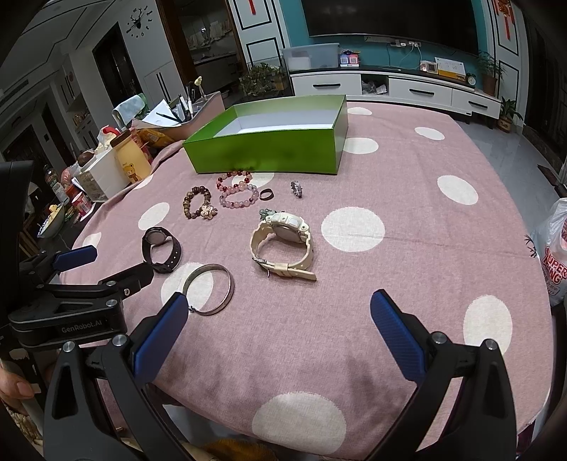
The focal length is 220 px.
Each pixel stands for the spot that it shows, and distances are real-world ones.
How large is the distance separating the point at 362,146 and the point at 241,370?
1.249ft

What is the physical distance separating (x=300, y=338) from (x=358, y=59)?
2.041 m

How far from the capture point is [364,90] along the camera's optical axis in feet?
4.917

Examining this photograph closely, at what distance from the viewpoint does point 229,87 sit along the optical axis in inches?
123.66

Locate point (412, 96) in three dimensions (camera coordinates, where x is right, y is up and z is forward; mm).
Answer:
(1115, 1130, 1331)

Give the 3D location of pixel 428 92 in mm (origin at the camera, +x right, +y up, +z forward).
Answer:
(1237, 1148, 1231)

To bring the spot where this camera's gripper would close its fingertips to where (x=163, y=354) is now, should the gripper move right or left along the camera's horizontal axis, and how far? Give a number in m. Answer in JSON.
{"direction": "left", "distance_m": 0.053}

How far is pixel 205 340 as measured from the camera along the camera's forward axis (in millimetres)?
181

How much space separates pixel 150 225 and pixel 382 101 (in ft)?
6.329

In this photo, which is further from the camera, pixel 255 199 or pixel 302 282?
pixel 255 199

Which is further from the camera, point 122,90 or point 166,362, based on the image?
point 122,90

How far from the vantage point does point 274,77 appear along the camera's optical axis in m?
1.703

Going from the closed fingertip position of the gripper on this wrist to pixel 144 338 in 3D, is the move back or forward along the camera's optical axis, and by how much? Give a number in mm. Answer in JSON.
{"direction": "back", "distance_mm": 63}

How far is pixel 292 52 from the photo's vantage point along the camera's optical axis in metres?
1.387

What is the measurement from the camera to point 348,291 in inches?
7.42

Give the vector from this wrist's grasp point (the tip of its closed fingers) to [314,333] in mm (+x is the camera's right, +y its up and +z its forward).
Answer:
(28, -51, 40)

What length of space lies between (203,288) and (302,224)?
126 mm

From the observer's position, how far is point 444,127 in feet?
1.219

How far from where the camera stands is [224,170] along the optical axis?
0.377m

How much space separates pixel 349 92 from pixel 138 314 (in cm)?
197.9

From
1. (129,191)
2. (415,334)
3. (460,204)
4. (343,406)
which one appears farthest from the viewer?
(129,191)

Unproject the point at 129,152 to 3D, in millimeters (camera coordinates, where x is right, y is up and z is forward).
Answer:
(-376, 192, 421)

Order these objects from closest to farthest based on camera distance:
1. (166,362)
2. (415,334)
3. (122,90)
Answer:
(415,334), (166,362), (122,90)

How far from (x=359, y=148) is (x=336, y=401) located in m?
0.372

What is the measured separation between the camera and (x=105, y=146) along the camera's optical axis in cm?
53.6

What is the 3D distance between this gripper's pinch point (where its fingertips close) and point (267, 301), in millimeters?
79

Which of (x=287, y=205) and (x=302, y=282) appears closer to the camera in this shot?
(x=302, y=282)
